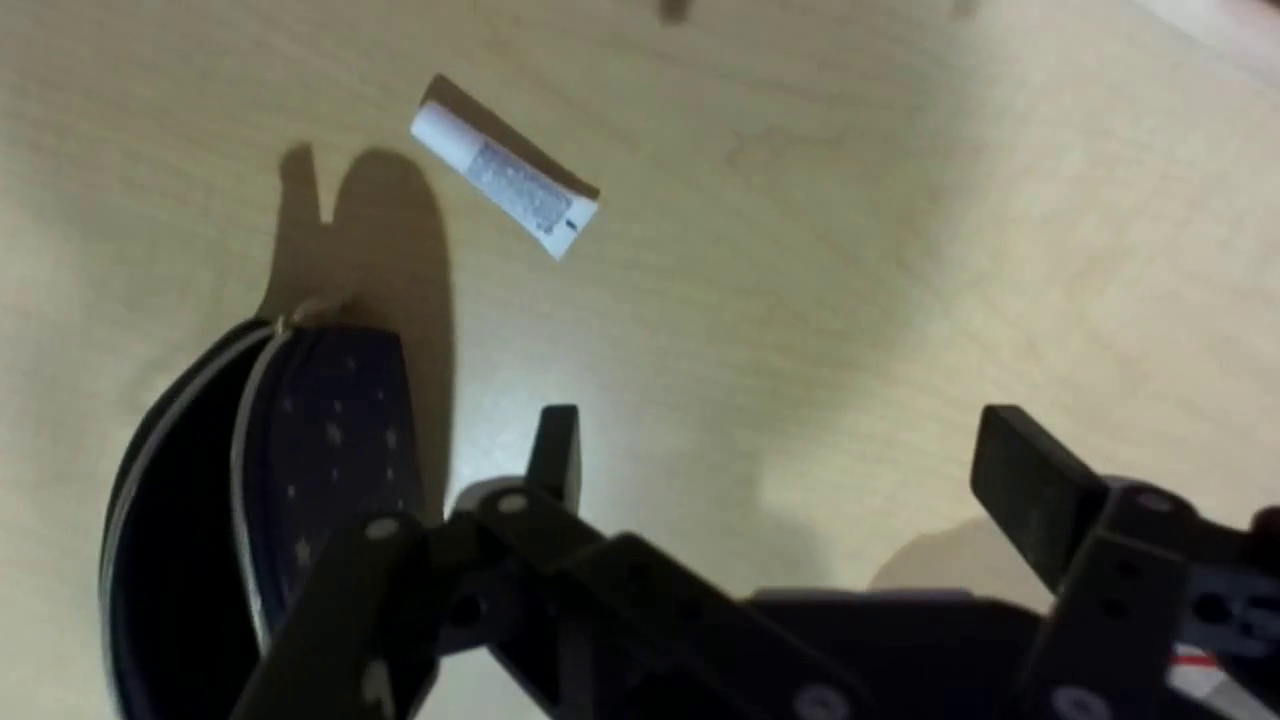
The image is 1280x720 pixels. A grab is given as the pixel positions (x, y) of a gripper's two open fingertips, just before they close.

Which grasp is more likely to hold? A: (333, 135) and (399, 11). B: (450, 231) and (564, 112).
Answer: B

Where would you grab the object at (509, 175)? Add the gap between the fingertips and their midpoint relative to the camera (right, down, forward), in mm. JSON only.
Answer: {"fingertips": [[472, 220], [535, 128]], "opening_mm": 41, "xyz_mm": [-51, -68, 268]}

